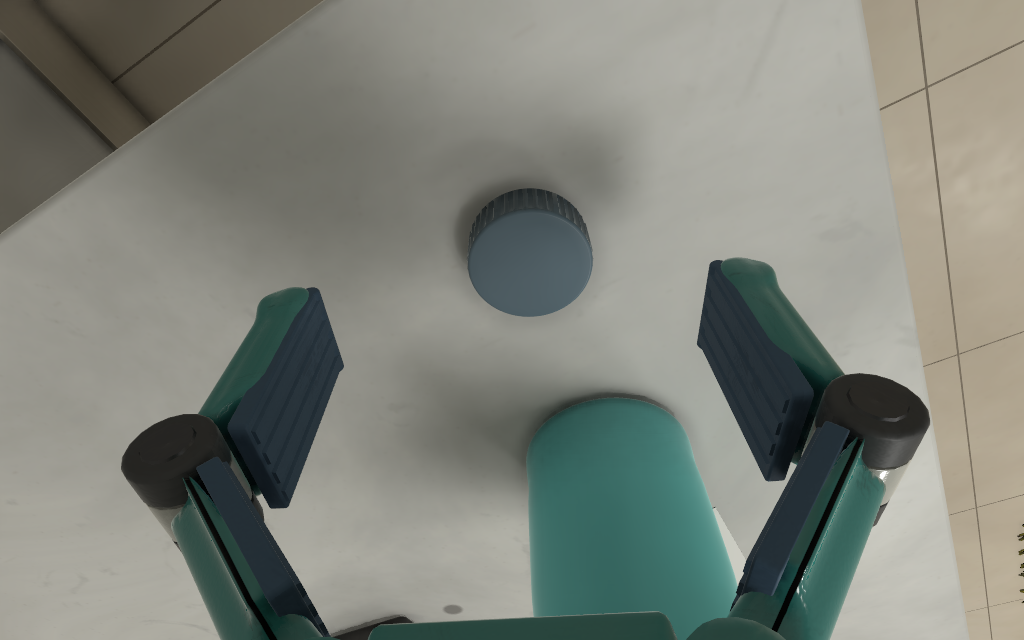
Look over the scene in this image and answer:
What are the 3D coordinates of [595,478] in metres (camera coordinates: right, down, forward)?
(0.030, 0.056, 0.202)

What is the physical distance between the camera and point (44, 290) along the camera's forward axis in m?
0.201

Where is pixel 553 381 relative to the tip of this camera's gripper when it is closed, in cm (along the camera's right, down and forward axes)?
(1.6, 2.5, 9.4)

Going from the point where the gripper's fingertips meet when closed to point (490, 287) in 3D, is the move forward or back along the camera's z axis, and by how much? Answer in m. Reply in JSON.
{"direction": "forward", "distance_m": 0.047}

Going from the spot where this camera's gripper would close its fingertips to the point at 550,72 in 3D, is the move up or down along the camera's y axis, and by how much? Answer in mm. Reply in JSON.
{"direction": "up", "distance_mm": 70}

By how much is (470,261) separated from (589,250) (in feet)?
0.122

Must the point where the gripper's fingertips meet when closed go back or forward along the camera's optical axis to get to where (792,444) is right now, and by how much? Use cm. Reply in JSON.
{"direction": "back", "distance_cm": 3.4}

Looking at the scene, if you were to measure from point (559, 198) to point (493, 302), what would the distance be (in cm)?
4.0

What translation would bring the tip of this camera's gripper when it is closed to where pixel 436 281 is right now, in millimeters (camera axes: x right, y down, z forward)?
(-28, -14, 64)

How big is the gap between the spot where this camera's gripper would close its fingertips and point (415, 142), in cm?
7.1

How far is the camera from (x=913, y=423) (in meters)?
0.087

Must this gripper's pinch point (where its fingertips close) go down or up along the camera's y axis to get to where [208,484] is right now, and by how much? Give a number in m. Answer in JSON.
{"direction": "down", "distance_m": 0.025}

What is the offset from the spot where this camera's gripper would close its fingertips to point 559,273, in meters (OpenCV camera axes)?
(0.014, -0.015, 0.044)

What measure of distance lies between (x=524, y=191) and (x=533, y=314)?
41 millimetres

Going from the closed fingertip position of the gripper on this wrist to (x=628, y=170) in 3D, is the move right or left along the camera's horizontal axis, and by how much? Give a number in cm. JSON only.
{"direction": "right", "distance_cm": 3.5}

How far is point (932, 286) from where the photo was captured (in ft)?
3.592

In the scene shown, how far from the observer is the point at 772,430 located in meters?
0.104

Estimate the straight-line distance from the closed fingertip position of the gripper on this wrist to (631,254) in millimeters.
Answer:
75

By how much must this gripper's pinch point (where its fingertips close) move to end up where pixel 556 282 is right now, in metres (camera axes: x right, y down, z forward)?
(0.013, -0.012, 0.046)

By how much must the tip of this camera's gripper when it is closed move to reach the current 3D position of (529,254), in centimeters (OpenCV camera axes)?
(0.5, -2.1, 4.0)
